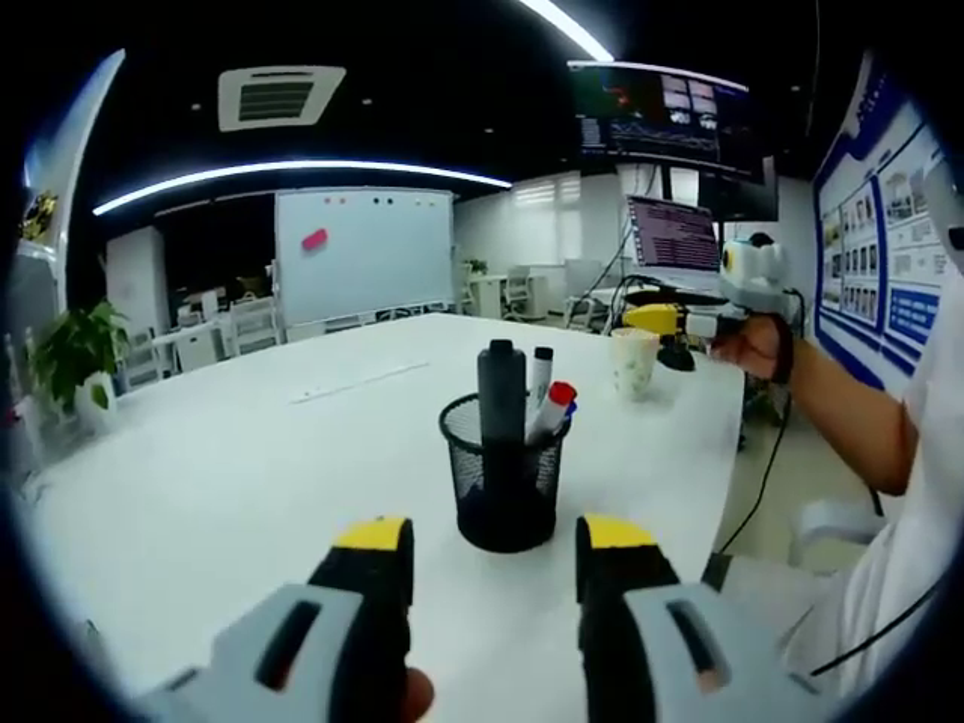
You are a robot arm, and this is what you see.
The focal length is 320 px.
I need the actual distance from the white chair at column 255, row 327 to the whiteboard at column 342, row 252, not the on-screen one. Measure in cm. 218.1 centimeters
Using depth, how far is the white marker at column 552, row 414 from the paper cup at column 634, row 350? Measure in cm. 28.7 centimeters
